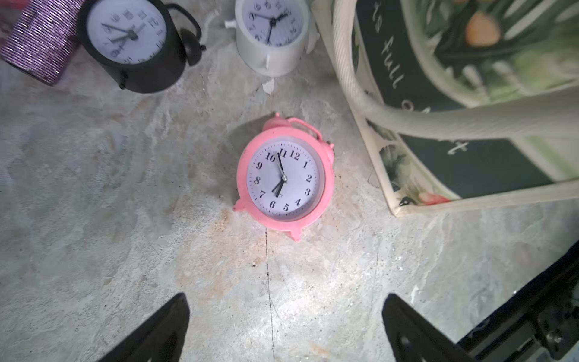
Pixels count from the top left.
Query: Is the target, the alarm clock seen at 127,32, left or right of where the fingers are?
Result: Left
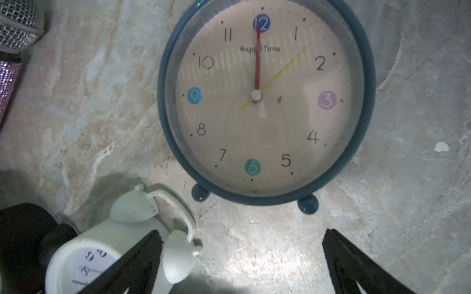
Query: Is the target, the green-rimmed alarm clock seen at 267,81, left or right of where the fingers are?
Result: Right
